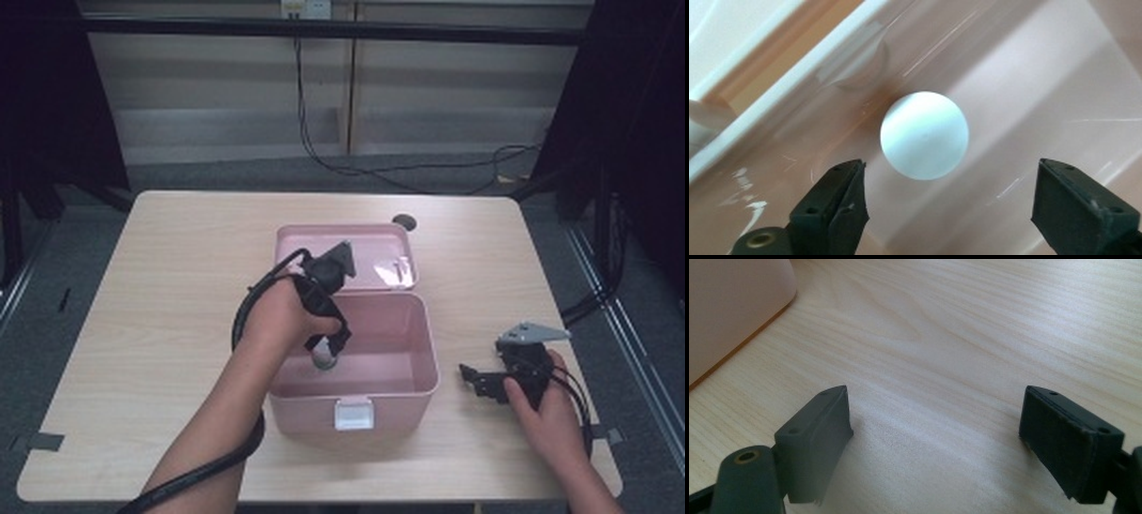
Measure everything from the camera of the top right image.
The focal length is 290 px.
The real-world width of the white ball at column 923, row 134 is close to forty millimetres.
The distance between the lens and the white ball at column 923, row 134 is one hundred thirty-two millimetres.
